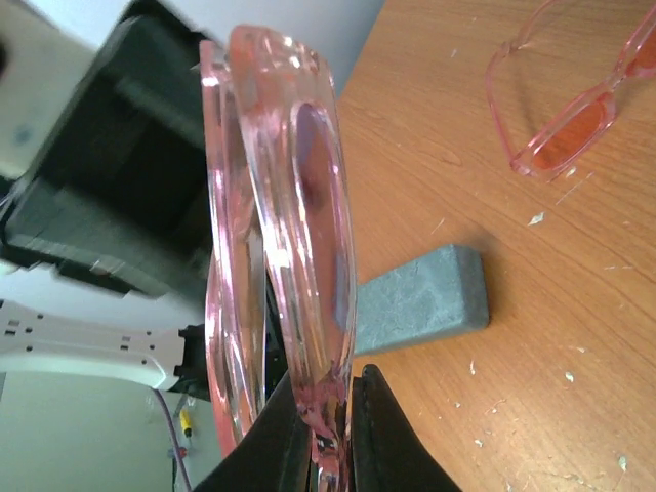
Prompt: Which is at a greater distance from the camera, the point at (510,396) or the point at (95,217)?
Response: the point at (510,396)

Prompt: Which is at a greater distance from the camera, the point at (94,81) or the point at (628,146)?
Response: the point at (628,146)

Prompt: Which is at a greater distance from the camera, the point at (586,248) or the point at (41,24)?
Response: the point at (586,248)

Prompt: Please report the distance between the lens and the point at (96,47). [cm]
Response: 55.8 cm

